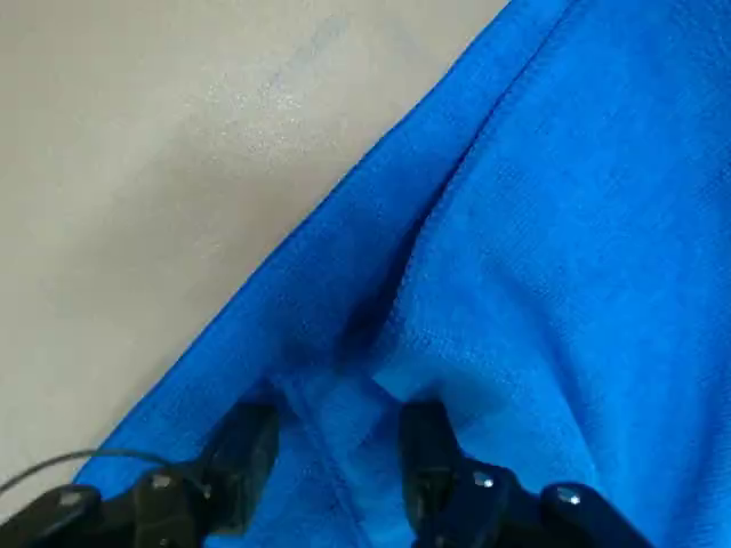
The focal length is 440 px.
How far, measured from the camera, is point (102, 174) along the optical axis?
0.146 m

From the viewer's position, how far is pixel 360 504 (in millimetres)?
173

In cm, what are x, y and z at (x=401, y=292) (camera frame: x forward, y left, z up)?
(15.7, -1.1, -0.5)

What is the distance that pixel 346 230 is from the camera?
6.23 inches

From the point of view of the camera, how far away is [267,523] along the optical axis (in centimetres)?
17.1

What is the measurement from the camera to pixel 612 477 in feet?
0.631

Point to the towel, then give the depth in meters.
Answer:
(571, 228), 0.170 meters

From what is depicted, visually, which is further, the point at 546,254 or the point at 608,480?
the point at 608,480

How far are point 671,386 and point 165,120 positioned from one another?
22.9cm

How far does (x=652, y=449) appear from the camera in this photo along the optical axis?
7.77 inches

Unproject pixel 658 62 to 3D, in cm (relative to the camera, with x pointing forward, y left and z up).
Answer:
(16.4, -10.9, 8.1)

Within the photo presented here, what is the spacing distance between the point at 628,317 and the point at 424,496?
0.128 m

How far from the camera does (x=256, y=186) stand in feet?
0.509

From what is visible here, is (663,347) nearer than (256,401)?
No

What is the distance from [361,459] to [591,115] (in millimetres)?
157

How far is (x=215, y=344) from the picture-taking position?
0.521ft

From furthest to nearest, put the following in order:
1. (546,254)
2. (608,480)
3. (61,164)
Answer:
(608,480), (546,254), (61,164)

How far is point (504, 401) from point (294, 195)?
107mm
